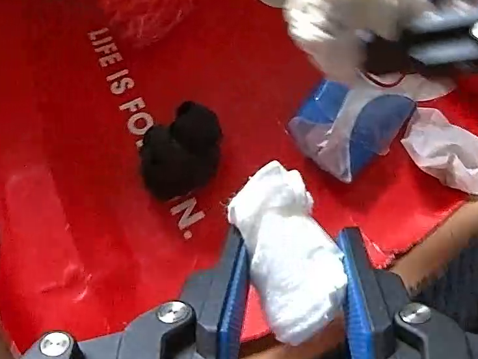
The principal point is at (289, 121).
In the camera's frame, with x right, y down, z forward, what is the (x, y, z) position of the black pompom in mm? (-46, 4, 159)
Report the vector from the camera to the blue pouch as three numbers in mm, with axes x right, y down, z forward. (27, -4, 184)
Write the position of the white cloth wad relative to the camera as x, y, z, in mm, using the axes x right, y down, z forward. (0, 33, 106)
